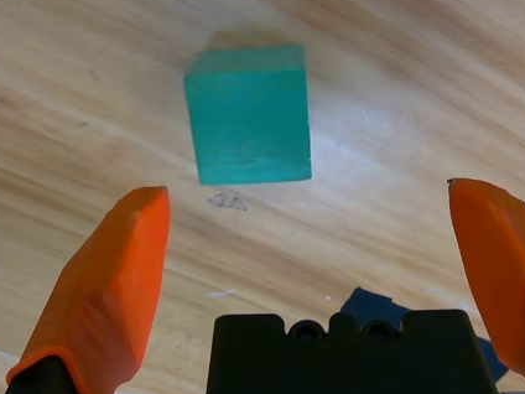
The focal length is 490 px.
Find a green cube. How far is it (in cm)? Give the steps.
Location: (248, 114)
Edges: (189, 119), (309, 111)
Size in pixels = √((309 - 189)² + (119 - 111)²) = 120 px
True size ≈ 4.1 cm
Distance = focal length · true size / size in pixels = 490 · 4.1 / 120 = 16.7 cm
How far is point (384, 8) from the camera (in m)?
0.185
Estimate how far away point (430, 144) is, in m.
0.208
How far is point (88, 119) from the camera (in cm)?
20.8
